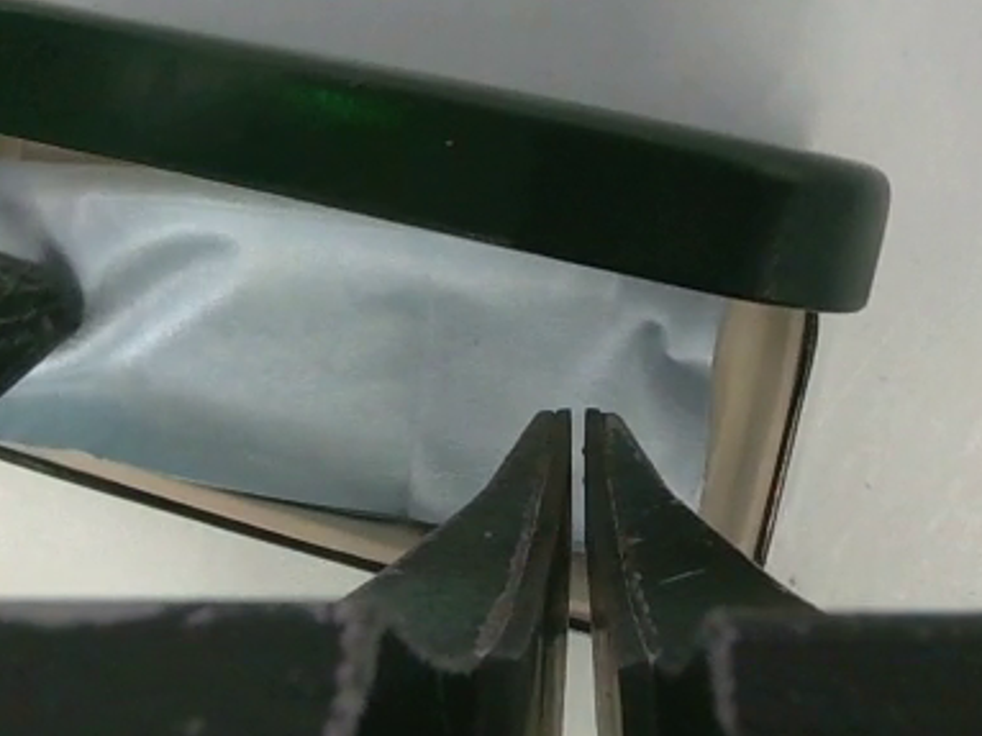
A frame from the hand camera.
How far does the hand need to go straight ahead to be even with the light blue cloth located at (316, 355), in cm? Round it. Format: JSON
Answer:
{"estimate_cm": 3}
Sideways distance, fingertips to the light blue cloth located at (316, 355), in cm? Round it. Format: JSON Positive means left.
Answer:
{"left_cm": 5}
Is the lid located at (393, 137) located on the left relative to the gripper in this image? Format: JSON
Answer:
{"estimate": true}
